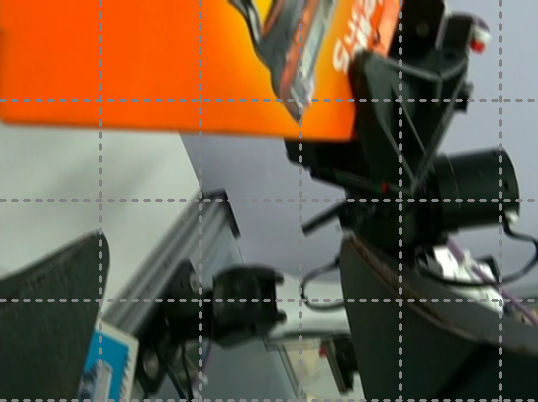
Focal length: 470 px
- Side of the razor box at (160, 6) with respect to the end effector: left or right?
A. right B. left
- B. left
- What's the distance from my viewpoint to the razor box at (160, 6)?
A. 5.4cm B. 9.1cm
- B. 9.1cm
